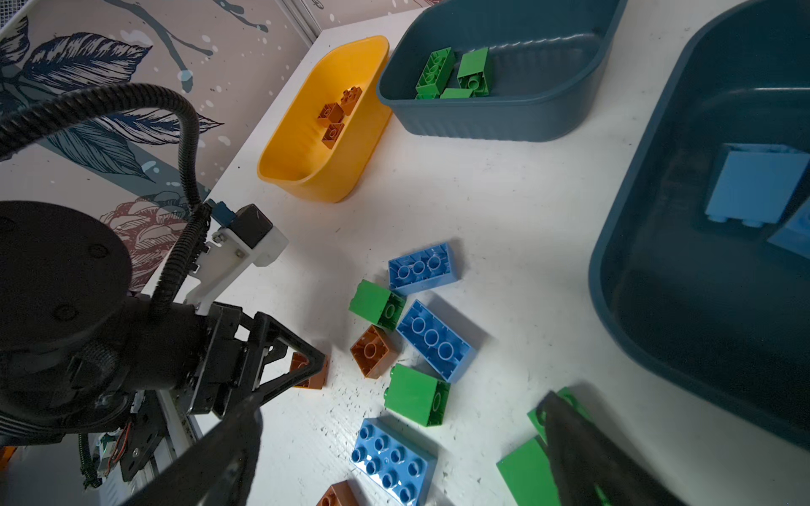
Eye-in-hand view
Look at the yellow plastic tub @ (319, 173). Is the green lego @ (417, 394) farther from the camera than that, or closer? closer
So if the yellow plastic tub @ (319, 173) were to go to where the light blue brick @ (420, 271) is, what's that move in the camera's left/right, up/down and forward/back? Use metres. right: 0.118, then down: 0.106, then back: 0.060
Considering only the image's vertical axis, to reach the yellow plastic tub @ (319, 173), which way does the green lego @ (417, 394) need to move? up
